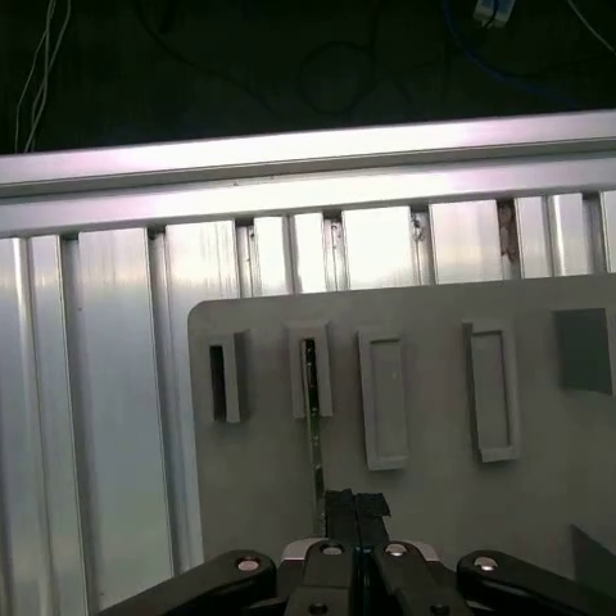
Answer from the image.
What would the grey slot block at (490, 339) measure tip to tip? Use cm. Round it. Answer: about 6 centimetres
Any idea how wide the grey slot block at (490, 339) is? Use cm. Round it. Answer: about 2 centimetres
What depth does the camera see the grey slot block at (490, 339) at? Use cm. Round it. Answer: about 21 centimetres
